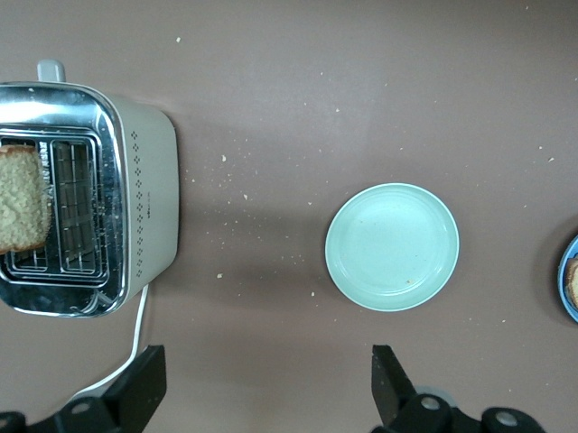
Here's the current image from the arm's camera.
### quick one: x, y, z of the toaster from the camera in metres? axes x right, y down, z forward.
(-0.185, -0.073, 0.345)

